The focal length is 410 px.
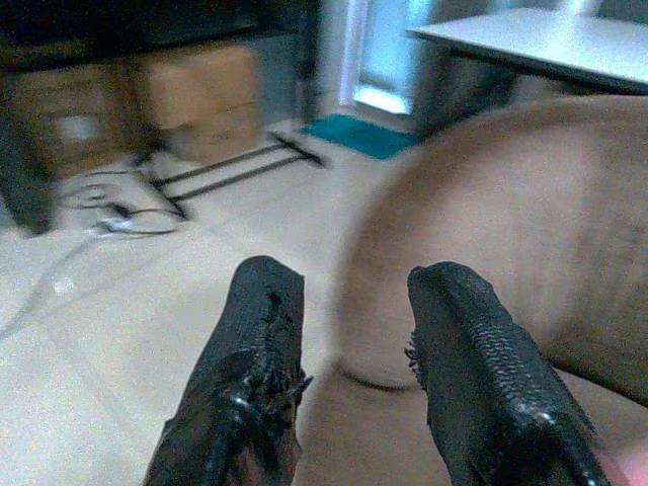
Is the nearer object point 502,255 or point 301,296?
point 301,296

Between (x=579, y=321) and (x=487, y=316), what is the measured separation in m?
0.595

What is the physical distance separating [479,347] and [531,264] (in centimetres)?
53.1

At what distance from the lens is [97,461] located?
82.7cm

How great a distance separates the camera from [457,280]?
86 millimetres

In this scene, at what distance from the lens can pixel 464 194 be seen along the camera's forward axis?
490mm

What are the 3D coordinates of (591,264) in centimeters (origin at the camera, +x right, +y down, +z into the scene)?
(34.6, 3.4, 53.4)

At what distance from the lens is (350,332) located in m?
0.498

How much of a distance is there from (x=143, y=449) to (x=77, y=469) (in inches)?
4.75

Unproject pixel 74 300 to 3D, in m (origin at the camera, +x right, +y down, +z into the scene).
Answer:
(-0.697, 0.171, 1.145)

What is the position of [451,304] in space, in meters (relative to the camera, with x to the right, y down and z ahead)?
(0.024, 0.012, 0.077)

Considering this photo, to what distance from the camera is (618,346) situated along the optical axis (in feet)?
1.809

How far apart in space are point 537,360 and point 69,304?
4.287 ft

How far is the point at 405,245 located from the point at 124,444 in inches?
29.93

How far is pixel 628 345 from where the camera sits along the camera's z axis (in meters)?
0.545

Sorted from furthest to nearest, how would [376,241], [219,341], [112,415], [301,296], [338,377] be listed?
[112,415], [338,377], [376,241], [301,296], [219,341]

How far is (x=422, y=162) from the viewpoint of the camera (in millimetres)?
518

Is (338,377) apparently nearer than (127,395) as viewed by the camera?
Yes

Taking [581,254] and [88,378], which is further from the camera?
[88,378]

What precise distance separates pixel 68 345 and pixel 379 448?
0.883 metres

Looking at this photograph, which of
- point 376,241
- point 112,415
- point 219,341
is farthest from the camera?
point 112,415

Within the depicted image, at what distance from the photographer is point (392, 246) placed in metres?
0.471

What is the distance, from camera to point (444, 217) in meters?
0.481
